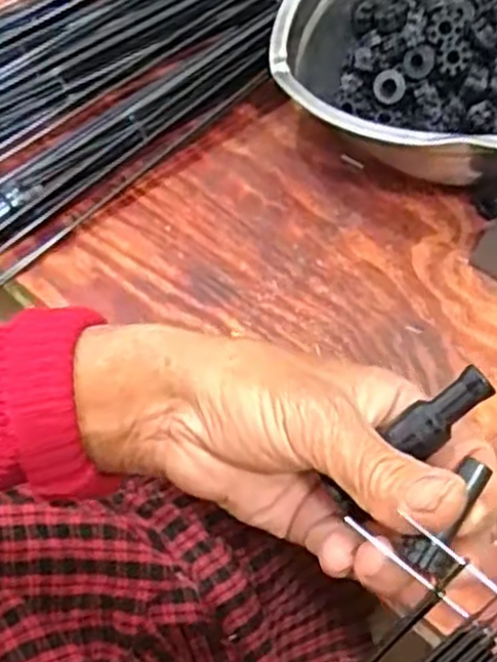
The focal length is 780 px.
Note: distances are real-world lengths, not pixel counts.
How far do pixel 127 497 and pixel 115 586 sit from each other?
9.0cm

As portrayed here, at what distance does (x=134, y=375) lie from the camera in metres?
0.290

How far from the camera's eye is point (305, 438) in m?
0.250

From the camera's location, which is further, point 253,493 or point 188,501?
point 188,501

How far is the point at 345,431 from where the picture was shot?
248mm

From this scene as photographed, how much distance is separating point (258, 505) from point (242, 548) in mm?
297

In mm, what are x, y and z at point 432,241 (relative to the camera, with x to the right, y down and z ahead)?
(105, -51, 448)

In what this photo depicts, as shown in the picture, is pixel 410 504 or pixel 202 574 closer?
pixel 410 504

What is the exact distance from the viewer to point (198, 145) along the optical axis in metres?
0.489

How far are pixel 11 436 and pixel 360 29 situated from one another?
34.2 cm

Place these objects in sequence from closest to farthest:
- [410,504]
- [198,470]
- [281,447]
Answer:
1. [410,504]
2. [281,447]
3. [198,470]

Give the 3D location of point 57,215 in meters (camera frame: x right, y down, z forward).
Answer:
(-0.109, -0.065, 0.464)

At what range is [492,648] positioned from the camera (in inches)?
8.45

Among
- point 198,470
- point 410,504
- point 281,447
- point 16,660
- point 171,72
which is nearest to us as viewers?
point 410,504

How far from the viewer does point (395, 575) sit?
0.792ft

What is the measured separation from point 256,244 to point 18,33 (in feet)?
0.662

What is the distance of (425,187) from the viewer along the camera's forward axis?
0.463 metres

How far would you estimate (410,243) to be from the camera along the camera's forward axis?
44.7 cm

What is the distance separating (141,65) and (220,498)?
31.9 centimetres

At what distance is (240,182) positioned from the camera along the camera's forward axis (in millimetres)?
472

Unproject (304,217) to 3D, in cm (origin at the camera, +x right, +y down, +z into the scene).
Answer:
(3.3, -6.5, 46.0)

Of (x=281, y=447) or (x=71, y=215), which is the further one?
(x=71, y=215)
